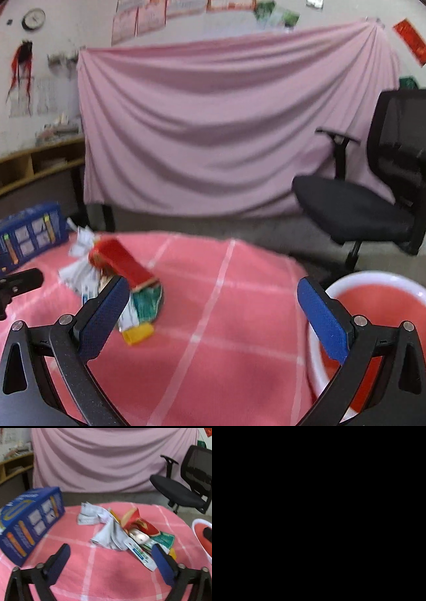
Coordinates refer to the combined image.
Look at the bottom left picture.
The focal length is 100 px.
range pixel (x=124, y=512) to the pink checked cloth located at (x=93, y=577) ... 199 millimetres
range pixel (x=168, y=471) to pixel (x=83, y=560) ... 1033 millimetres
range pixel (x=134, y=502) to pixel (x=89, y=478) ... 608 millimetres
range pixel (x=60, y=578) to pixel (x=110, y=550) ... 101 millimetres
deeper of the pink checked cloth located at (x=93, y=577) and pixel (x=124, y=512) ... pixel (x=124, y=512)
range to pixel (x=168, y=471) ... 775 millimetres
